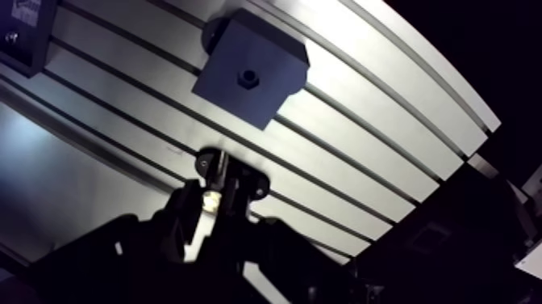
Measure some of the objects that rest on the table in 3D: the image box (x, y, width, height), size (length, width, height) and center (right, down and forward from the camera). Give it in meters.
- blue-gray block: [193, 10, 116, 119], [0.089, 0.077, 0.071], [-0.009, -0.080, 0.281] m

